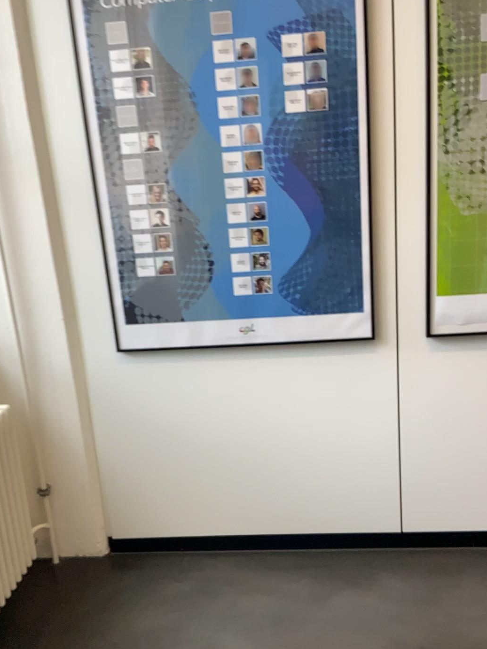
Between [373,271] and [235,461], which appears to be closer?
[373,271]

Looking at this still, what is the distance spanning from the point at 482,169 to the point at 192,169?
3.04ft

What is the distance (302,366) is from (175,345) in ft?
1.50

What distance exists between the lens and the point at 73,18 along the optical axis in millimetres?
2425

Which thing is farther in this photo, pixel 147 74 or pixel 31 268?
pixel 31 268

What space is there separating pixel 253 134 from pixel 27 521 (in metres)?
1.58

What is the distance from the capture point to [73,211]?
2.60m

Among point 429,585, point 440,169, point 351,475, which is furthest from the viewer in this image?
point 351,475

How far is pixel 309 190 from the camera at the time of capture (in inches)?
98.0

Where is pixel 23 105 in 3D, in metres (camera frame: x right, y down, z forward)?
(-0.71, -0.71, 2.50)

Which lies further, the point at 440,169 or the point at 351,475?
the point at 351,475

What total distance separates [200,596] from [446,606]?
2.79ft

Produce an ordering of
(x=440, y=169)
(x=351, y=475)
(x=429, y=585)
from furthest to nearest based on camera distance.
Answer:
1. (x=351, y=475)
2. (x=429, y=585)
3. (x=440, y=169)

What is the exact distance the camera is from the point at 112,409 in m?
2.79

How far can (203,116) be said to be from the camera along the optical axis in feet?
8.05

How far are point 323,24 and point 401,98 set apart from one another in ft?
1.08

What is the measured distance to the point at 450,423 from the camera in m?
2.67

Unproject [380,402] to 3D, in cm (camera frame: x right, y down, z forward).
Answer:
(49, 28, 268)

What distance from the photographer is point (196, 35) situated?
94.3 inches

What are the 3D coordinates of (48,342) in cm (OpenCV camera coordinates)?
(-70, 6, 271)

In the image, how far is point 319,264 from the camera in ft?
8.38

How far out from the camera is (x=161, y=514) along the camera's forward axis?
2.88 meters

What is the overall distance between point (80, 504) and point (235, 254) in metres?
1.15
